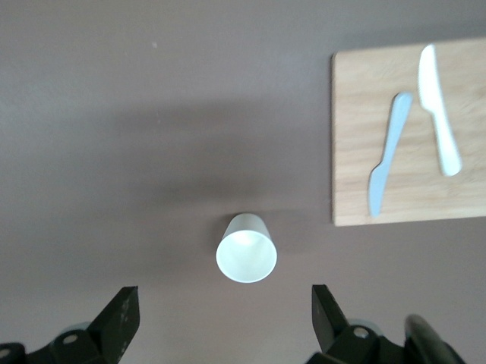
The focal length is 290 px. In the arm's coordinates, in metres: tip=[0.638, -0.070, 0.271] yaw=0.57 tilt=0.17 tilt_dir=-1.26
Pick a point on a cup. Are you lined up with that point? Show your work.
Cup: pixel (254, 243)
Going straight down, the gripper lands at: (243, 173)
Gap right in the picture ~ 0.015 m
Gap up in the picture ~ -0.107 m
Picture right, in the arm's axes = (cos(yaw), sin(yaw)) = (cos(0.57), sin(0.57)) = (0.842, 0.540)
Picture up, in the arm's axes = (-sin(yaw), cos(yaw)) = (-0.540, 0.842)
Move = gap right * picture right + gap up * picture up = 0.015 * (0.842, 0.540) + (-0.107) * (-0.540, 0.842) = (0.070, -0.082) m
New position = tip + move = (0.638, -0.070) + (0.070, -0.082) = (0.708, -0.152) m
Distance to move = sqrt(0.070**2 + (-0.082)**2) = 0.108 m
Lined up (within 0.02 m)? 0.108 >= 0.02, so no
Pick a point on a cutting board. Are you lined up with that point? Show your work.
Cutting board: pixel (368, 76)
Going straight down, the gripper lands at: (243, 173)
Gap right in the picture ~ 0.160 m
Gap up in the picture ~ 0.130 m
Picture right, in the arm's axes = (cos(yaw), sin(yaw)) = (cos(0.57), sin(0.57)) = (0.842, 0.540)
Picture up, in the arm's axes = (-sin(yaw), cos(yaw)) = (-0.540, 0.842)
Move = gap right * picture right + gap up * picture up = 0.160 * (0.842, 0.540) + 0.130 * (-0.540, 0.842) = (0.065, 0.196) m
New position = tip + move = (0.638, -0.070) + (0.065, 0.196) = (0.703, 0.126) m
Distance to move = sqrt(0.065**2 + 0.196**2) = 0.206 m
Lined up (within 0.02 m)? 0.206 >= 0.02, so no
